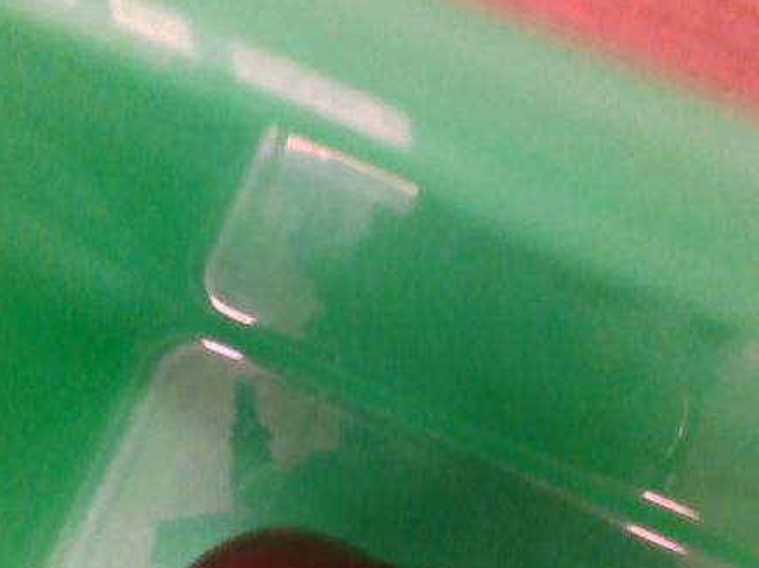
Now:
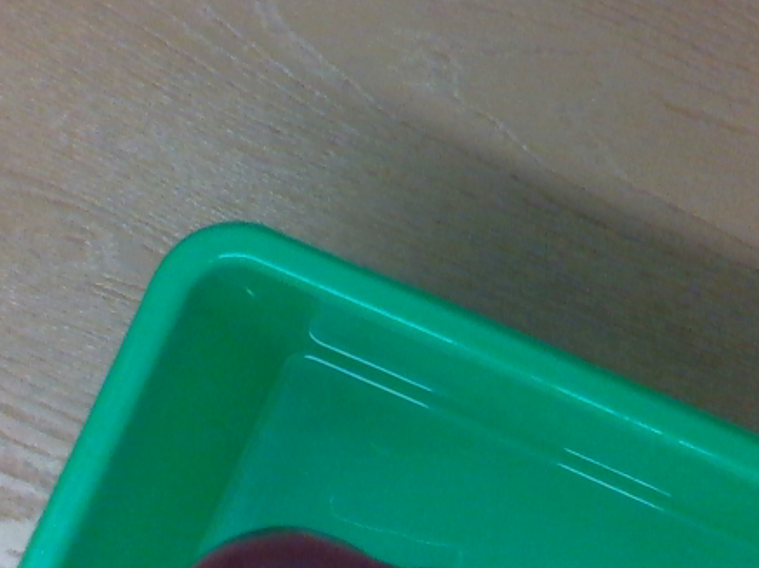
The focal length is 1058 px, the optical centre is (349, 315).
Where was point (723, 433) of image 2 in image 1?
out of view
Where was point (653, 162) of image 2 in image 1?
out of view
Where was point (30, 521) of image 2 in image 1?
out of view
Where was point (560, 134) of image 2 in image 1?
out of view
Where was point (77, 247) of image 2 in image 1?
out of view
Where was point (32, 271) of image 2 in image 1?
out of view
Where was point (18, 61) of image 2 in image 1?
out of view
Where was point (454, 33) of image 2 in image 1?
out of view
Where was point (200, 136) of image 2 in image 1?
out of view
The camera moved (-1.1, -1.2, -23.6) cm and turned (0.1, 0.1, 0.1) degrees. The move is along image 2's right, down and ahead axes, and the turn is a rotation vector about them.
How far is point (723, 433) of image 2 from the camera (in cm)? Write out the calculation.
Same point in image 1: out of view, so can't triangulate
Estimated depth: about 29.2 cm
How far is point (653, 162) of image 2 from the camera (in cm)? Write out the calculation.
Same point in image 1: out of view, so can't triangulate
Estimated depth: about 42.4 cm
